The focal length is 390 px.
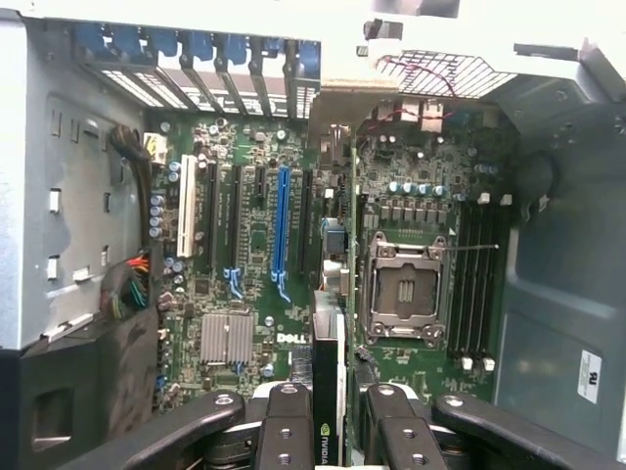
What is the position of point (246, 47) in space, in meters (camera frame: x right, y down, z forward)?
(-0.038, -0.111, 0.221)

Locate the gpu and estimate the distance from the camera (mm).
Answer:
(329,352), 124 mm

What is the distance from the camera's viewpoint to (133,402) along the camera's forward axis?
281 mm

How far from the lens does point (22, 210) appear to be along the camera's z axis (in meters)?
0.192

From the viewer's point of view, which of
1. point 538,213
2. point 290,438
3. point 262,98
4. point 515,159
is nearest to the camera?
point 290,438

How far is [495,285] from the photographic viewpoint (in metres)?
0.352

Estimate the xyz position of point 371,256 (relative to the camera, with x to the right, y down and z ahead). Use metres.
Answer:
(0.052, 0.015, 0.343)

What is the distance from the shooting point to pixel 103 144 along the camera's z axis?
0.867 ft

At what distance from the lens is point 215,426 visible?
90 mm

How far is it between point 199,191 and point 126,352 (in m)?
0.143

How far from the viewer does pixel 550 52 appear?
0.682 ft

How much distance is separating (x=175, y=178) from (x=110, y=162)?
5.9 cm

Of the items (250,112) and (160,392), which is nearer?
(250,112)

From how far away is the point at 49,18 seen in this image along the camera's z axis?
7.19 inches

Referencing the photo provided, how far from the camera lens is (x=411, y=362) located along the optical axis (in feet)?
1.166

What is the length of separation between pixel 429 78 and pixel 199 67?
15.4cm

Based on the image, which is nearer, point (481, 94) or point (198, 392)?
point (481, 94)

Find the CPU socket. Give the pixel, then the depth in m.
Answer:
[407, 284], 0.348 m

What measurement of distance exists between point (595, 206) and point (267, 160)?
0.246 meters
